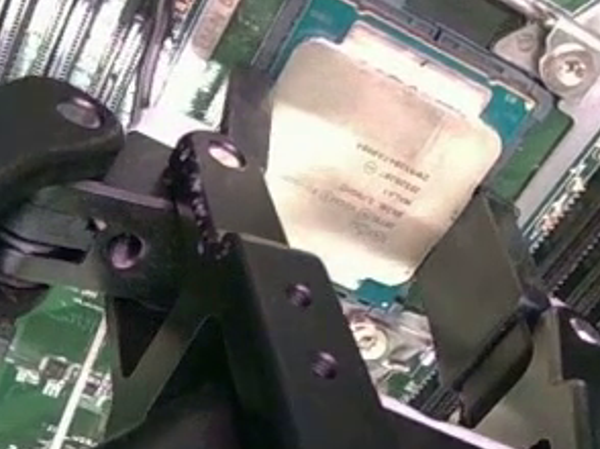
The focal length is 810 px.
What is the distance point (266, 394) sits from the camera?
0.076 metres

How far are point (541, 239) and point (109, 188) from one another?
96 millimetres

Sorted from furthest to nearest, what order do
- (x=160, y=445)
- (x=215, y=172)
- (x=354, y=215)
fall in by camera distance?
(x=354, y=215)
(x=215, y=172)
(x=160, y=445)

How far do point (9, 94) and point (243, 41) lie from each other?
0.052 metres

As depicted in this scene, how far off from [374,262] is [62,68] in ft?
0.228

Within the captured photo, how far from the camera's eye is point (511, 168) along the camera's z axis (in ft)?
0.518

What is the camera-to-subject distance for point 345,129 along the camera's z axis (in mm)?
146

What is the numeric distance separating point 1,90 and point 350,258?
0.259 ft

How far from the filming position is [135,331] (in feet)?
0.368

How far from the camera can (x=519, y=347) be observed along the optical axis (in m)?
0.121

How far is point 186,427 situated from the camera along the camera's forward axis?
3.03 inches

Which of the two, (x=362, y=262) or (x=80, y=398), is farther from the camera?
(x=80, y=398)

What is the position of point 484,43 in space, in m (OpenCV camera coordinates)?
(0.033, -0.033, 0.145)

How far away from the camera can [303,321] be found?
0.277 feet

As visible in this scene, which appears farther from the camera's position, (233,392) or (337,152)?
(337,152)

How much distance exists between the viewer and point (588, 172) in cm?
15.9

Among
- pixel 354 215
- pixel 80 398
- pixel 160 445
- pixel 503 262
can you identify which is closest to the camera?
pixel 160 445

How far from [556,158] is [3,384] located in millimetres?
133

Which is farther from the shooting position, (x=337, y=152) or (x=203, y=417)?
(x=337, y=152)

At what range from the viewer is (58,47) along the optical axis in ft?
0.473

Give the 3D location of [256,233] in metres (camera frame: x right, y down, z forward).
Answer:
(-0.005, 0.001, 0.100)

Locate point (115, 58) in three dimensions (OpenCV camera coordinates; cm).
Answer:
(-3.3, -3.0, 14.5)

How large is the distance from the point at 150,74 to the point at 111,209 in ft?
0.160
